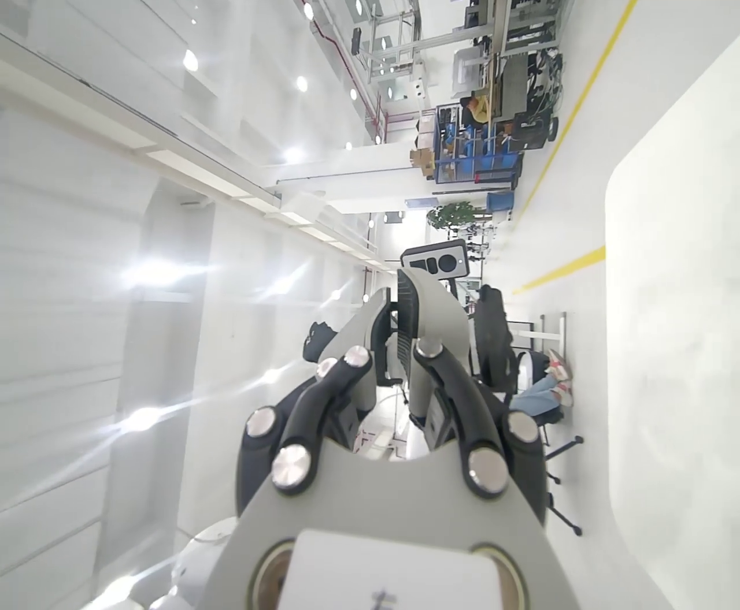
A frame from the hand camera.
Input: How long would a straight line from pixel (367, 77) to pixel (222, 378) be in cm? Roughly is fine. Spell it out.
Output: Five hundred thirteen centimetres.
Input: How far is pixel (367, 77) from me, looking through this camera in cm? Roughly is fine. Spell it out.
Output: Three hundred sixty-seven centimetres.
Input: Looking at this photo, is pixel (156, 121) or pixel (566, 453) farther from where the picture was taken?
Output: Pixel (156, 121).
